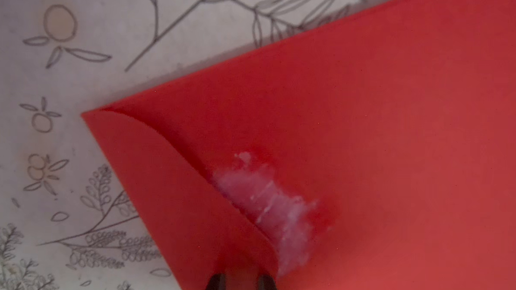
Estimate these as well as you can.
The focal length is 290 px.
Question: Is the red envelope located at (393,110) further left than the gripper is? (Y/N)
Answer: N

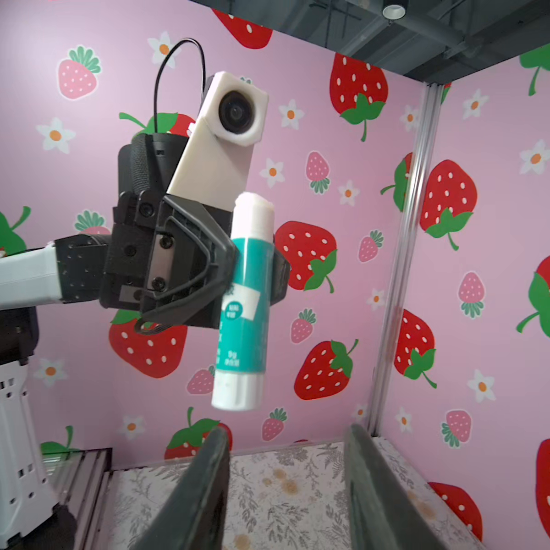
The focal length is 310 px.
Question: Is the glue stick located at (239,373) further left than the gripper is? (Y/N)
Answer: Y

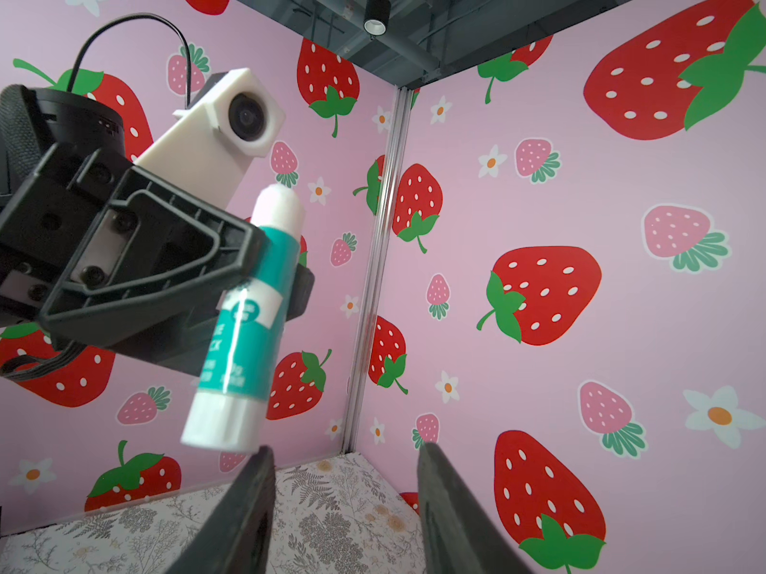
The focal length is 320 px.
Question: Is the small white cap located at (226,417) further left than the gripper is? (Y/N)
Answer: Y

